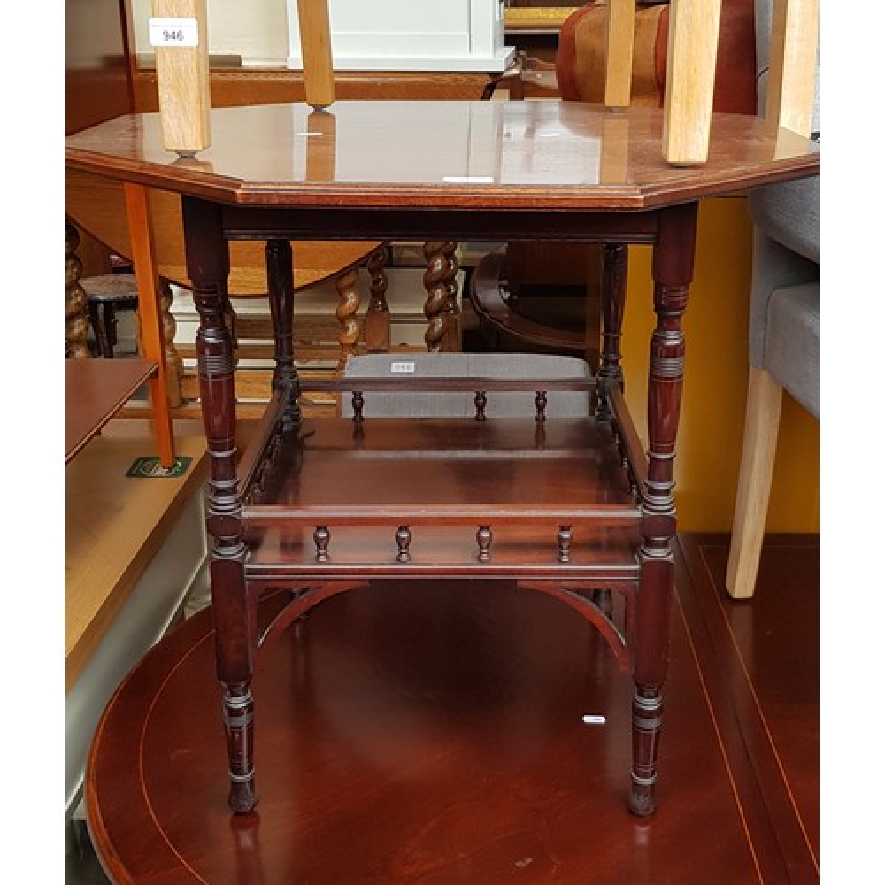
1. depth of the turned table leg at (662, 496)
(Unit: metres)
Somewhere near 1.80 m.
2. What's the distance to the dark mahogany leg at (225, 491) from the camera position (metres)?
1.81 m, roughly.
3. How far does the surface at (577, 461) lie from the point of view of this shot (metres)?
I'd estimate 2.11 m.
4. Between the surface at (728, 264) and the surface at (684, 730), which is at greater depth?
It's the surface at (728, 264).
